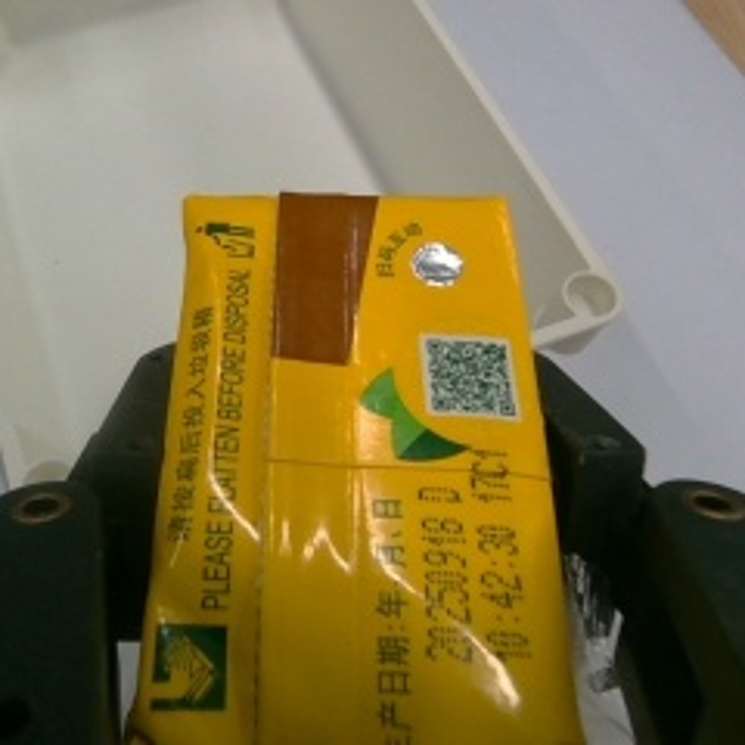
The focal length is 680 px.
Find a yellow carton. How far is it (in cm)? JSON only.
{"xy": [358, 600], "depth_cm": 6.8}
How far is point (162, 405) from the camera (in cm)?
8.5
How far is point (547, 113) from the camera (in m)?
0.347
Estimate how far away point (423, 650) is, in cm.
6.6
